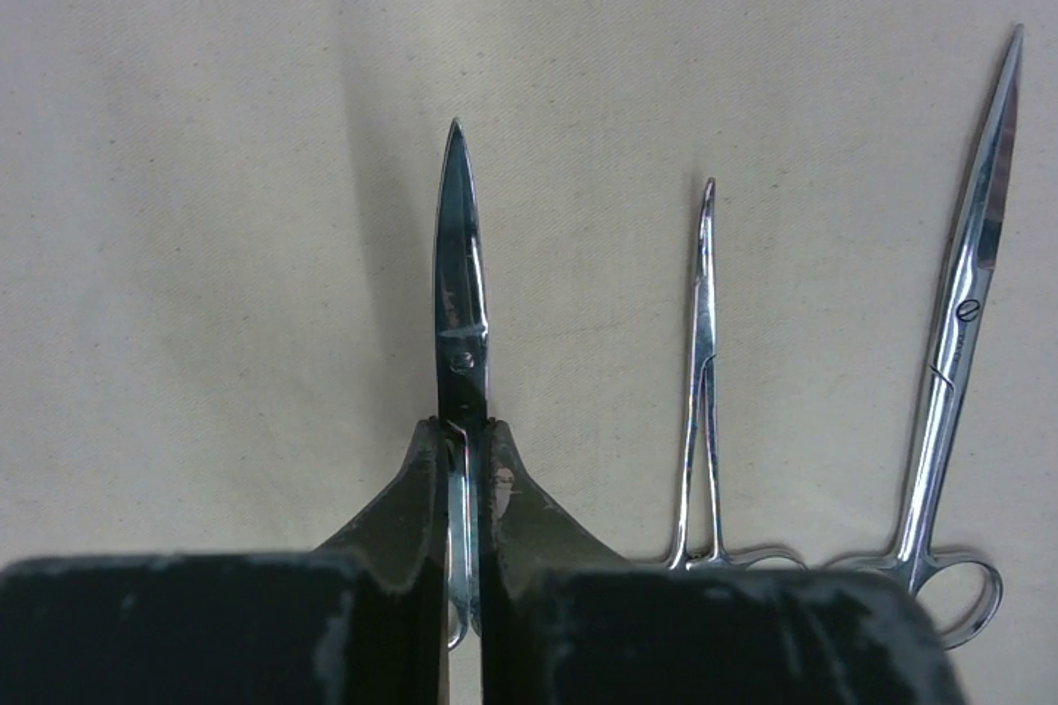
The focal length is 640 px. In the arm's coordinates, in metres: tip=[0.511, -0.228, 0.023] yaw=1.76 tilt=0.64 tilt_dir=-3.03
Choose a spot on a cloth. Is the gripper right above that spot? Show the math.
Cloth: at (143, 172)
Spot straight below the gripper: (467, 430)
Offset right in the image ≈ -0.066 m
Offset up in the image ≈ 0.059 m
Image right, in the arm's axes = (cos(yaw), sin(yaw)) = (cos(1.76), sin(1.76)) = (-0.188, 0.982)
Image up, in the arm's axes = (-sin(yaw), cos(yaw)) = (-0.982, -0.188)
Move = offset right × image right + offset up × image up = -0.066 × (-0.188, 0.982) + 0.059 × (-0.982, -0.188) = (-0.046, -0.076) m
Goal = tip + move = (0.511, -0.228) + (-0.046, -0.076) = (0.465, -0.304) m
Distance to move = √((-0.046)² + (-0.076)²) = 0.089 m
Lined up (within 0.02 m)? 0.089 ≥ 0.02, so no
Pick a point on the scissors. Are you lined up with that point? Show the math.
Scissors: at (908, 561)
Spot straight below the gripper: (467, 430)
Offset right in the image ≈ 0.119 m
Offset up in the image ≈ -0.042 m
Image right, in the arm's axes = (cos(yaw), sin(yaw)) = (cos(1.76), sin(1.76)) = (-0.188, 0.982)
Image up, in the arm's axes = (-sin(yaw), cos(yaw)) = (-0.982, -0.188)
Move = offset right × image right + offset up × image up = 0.119 × (-0.188, 0.982) + (-0.042) × (-0.982, -0.188) = (0.019, 0.125) m
Goal = tip + move = (0.511, -0.228) + (0.019, 0.125) = (0.530, -0.103) m
Distance to move = √(0.019² + 0.125²) = 0.126 m
Lined up (within 0.02 m)? 0.126 ≥ 0.02, so no
